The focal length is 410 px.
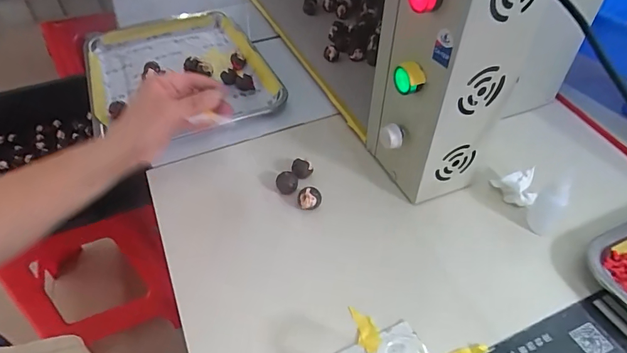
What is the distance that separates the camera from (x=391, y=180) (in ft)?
1.585

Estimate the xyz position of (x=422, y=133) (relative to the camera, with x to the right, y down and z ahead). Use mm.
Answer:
(111, -44, 415)

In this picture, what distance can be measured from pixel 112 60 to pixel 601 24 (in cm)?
73.4

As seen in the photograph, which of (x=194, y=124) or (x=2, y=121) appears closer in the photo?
(x=194, y=124)

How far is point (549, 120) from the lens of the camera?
0.580 metres

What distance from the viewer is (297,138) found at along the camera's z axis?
1.806 ft

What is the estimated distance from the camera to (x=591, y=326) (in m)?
0.367

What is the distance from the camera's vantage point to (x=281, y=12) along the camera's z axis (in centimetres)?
86.2

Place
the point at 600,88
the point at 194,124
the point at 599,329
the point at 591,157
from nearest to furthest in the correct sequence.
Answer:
the point at 599,329 → the point at 194,124 → the point at 591,157 → the point at 600,88

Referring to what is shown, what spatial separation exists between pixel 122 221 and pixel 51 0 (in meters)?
1.093

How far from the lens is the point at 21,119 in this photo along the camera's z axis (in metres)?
1.021

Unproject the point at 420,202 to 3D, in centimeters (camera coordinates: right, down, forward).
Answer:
(12.0, 2.9, 45.8)

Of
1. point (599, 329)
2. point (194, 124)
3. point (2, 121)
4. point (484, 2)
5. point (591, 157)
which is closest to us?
point (484, 2)

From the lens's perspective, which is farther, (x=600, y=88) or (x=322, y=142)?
(x=600, y=88)

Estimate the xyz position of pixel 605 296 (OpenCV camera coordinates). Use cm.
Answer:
(27.1, 11.1, 38.7)

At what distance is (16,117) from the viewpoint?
1.017 metres

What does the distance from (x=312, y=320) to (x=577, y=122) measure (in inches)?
18.10

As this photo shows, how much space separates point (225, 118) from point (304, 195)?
0.124m

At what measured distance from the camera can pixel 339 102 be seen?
1.893 ft

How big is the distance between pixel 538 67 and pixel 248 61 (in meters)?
0.415

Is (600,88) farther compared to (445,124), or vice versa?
(600,88)

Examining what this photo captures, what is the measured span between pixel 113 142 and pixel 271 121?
219mm

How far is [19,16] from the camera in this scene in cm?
148.1
